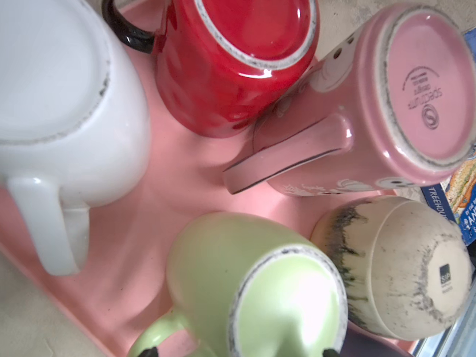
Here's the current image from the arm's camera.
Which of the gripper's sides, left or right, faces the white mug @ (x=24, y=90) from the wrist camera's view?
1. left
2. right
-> 1
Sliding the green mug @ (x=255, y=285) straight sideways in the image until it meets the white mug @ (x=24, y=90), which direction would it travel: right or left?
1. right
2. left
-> 2
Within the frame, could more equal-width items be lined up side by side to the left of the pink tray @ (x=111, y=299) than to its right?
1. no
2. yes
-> 1
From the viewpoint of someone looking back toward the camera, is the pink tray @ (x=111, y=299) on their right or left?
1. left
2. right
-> 2
